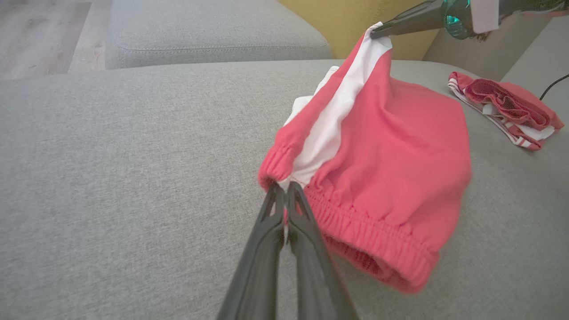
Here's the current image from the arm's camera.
Q: Which one's further back, the surface at [58, 22] or the surface at [370, 45]?
A: The surface at [58, 22].
Q: So how far away from us is the surface at [121, 229] in this picture? [metres] Round it.
A: 0.14 meters.
Q: Out of the surface at [106, 84] and the surface at [494, 66], which one is the farther away?
A: The surface at [494, 66].
Q: Guess how far the surface at [310, 173] is from the lens. [metres] Round it.
A: 0.13 meters.
Q: Is the surface at [126, 211] at less than 0.3 meters from the camera? Return a boolean.
A: True
Q: Determine the distance from the surface at [494, 66] to the surface at [58, 22]. [metres] Round it.
A: 2.19 meters.
Q: Now find how far the surface at [370, 45] is from the surface at [126, 211]. [metres] Round it.
A: 0.31 meters.
Q: Report the point-to-point distance between the surface at [310, 173] and the surface at [121, 229]. [metres] Round it.
A: 0.13 meters.
